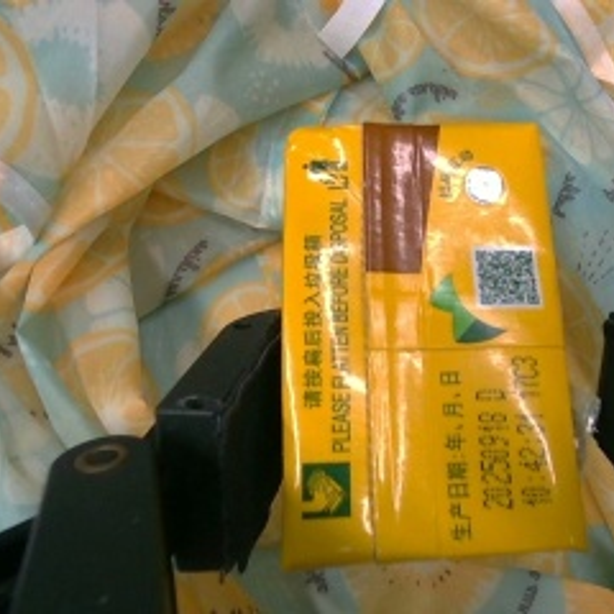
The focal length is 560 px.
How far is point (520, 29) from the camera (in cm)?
16.5
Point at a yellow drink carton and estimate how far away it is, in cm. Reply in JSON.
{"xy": [425, 346], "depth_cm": 8.4}
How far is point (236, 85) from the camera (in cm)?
15.2
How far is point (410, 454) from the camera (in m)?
0.080
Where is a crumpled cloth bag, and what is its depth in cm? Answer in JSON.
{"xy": [65, 257], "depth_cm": 13.5}
